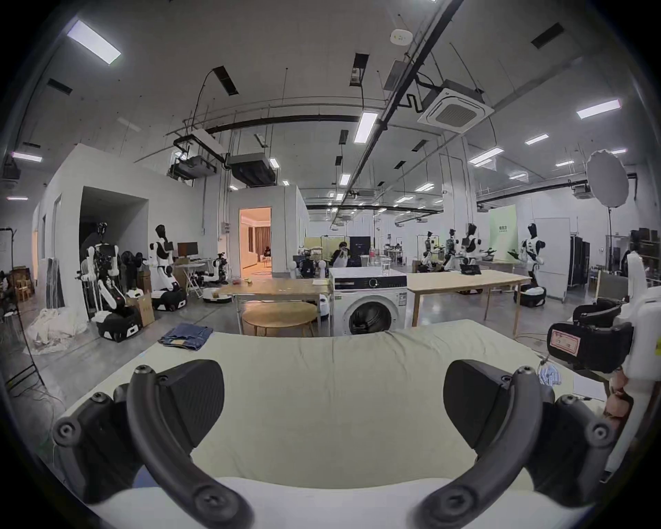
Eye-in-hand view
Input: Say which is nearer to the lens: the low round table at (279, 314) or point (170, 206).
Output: the low round table at (279, 314)
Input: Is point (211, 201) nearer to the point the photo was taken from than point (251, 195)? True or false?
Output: true
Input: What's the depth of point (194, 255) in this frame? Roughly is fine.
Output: approximately 4.7 m
